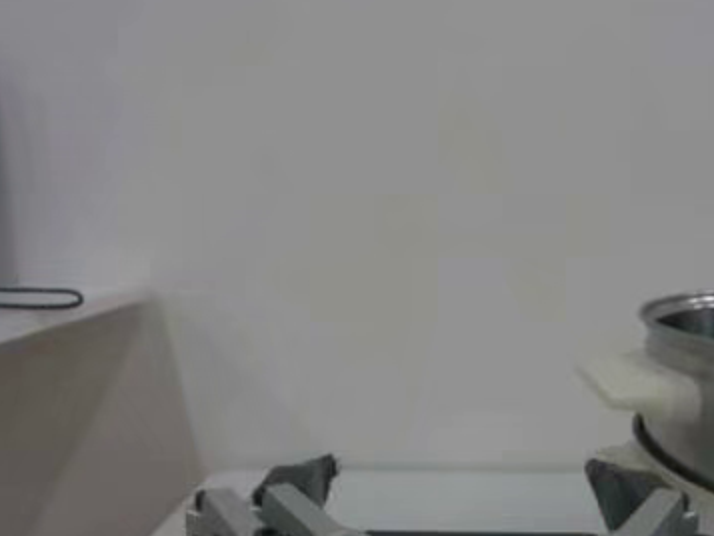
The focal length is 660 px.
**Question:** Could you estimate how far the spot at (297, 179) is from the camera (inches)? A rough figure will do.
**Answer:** 28 inches

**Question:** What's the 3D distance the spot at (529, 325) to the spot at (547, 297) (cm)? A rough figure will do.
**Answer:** 4 centimeters

